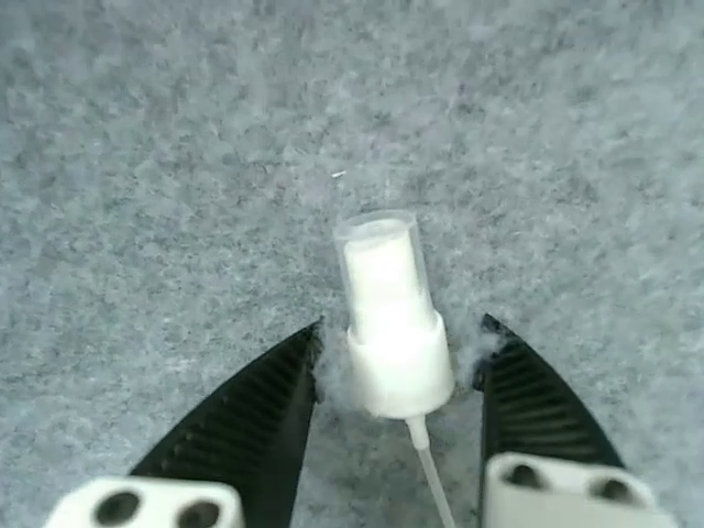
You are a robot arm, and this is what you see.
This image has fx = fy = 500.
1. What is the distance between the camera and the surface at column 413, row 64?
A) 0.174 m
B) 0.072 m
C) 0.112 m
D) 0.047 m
C
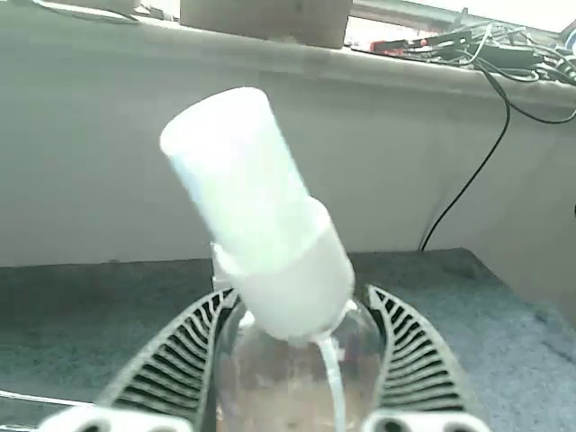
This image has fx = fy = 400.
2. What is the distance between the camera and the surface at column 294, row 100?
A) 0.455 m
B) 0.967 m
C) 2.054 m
A
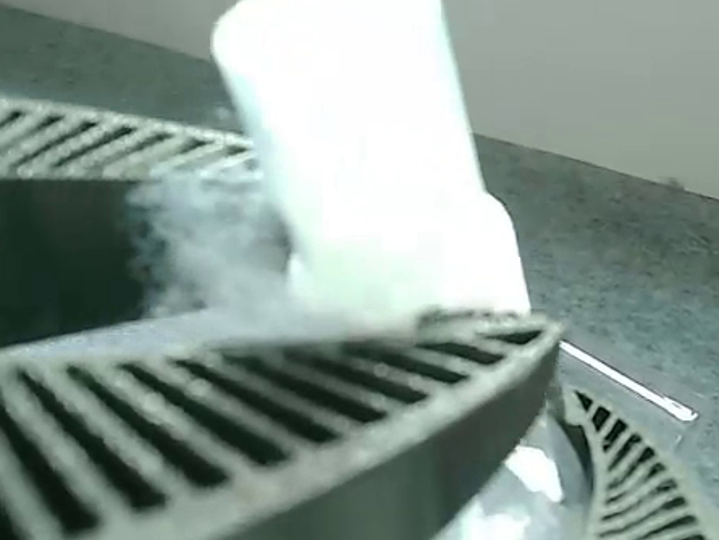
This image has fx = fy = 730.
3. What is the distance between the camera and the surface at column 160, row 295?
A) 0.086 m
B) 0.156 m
A
